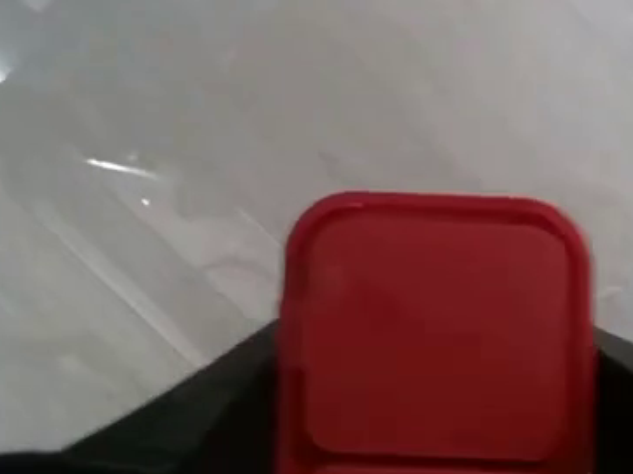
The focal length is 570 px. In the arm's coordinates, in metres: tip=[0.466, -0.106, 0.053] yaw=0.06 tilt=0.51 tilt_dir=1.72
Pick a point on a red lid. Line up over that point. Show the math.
Red lid: pixel (434, 329)
Going straight down, the gripper lands at: (430, 340)
Gap right in the picture ≈ -0.001 m
Gap up in the picture ≈ 0.002 m
Picture right, in the arm's axes = (cos(yaw), sin(yaw)) = (cos(0.06), sin(0.06)) = (0.998, 0.060)
Picture up, in the arm's axes = (-sin(yaw), cos(yaw)) = (-0.060, 0.998)
Move = gap right × picture right + gap up × picture up = -0.001 × (0.998, 0.060) + 0.002 × (-0.060, 0.998) = (-0.001, 0.002) m
New position = tip + move = (0.466, -0.106) + (-0.001, 0.002) = (0.465, -0.104) m
Length of the move = √((-0.001)² + 0.002²) = 0.002 m
Already lined up (within 0.02 m)? 0.002 < 0.02, so yes
